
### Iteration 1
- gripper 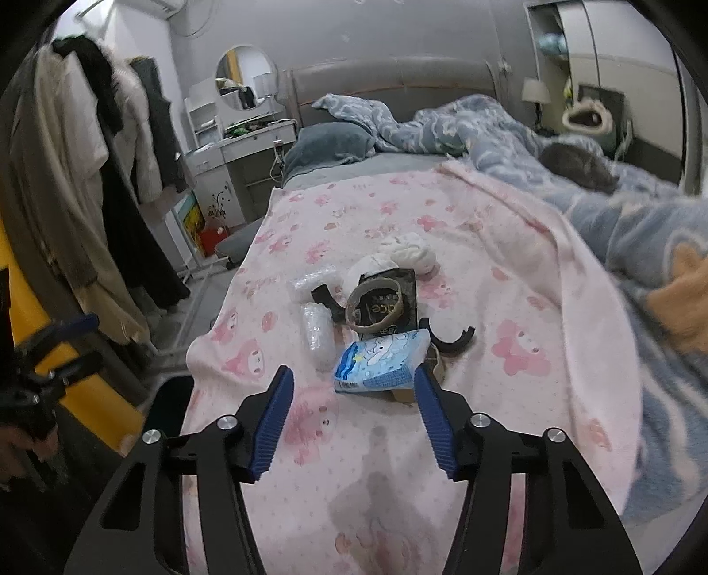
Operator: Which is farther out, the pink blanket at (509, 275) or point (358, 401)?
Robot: The pink blanket at (509, 275)
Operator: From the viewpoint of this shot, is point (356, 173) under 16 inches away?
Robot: No

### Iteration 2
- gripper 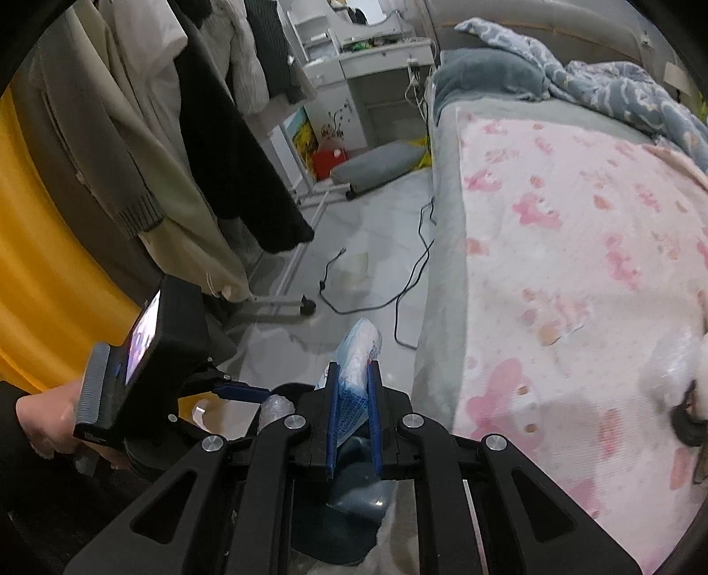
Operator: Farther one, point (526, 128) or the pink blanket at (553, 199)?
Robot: Point (526, 128)
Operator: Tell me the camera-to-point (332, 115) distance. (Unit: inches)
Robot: 50.6 inches
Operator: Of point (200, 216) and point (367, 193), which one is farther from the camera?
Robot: Point (367, 193)

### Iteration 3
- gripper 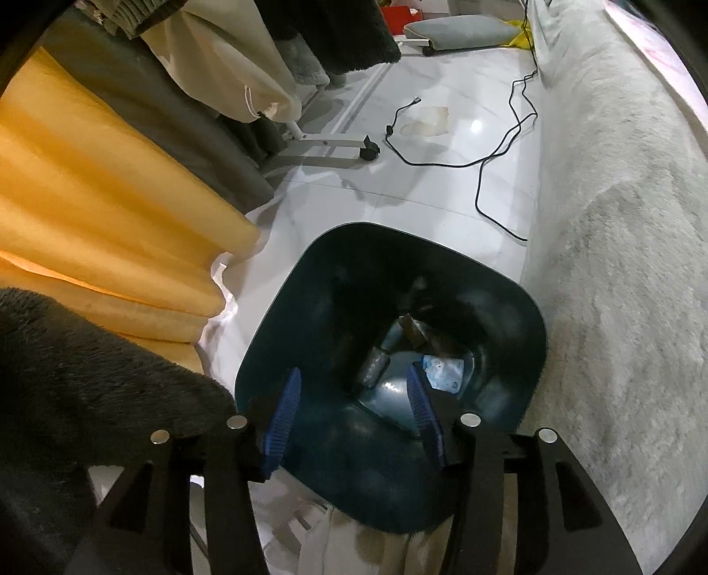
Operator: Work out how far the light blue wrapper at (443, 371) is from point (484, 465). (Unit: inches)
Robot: 15.3 inches
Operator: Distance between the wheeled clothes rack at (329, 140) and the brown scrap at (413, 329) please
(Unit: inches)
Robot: 19.7 inches

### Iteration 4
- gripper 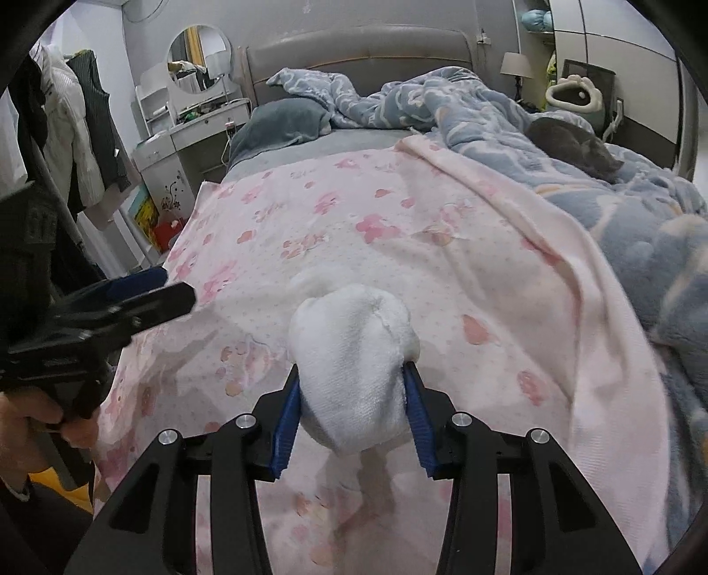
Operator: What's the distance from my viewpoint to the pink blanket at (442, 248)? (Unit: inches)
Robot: 9.6 inches
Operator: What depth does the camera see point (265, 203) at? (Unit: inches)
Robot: 16.8 inches
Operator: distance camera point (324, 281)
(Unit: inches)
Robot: 7.7 inches
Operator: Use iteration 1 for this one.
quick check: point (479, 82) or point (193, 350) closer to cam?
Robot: Point (193, 350)
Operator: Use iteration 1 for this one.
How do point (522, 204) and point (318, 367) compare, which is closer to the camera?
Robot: Point (318, 367)
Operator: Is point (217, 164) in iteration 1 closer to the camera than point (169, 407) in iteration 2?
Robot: No
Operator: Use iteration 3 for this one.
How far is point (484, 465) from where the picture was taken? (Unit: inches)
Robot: 2.1 inches
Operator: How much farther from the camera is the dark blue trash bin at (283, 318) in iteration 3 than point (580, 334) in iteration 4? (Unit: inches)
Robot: 4.7 inches
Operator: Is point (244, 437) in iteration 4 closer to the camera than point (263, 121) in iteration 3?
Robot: Yes
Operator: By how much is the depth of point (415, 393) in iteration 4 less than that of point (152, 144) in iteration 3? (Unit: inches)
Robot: 8.9 inches
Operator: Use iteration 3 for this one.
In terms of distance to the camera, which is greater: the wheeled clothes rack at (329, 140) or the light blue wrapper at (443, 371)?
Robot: The wheeled clothes rack
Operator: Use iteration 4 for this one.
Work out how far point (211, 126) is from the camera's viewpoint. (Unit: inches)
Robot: 45.0 inches
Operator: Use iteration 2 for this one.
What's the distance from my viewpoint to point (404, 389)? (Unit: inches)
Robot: 23.4 inches
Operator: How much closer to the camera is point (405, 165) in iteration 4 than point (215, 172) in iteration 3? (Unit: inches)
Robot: 2.7 inches
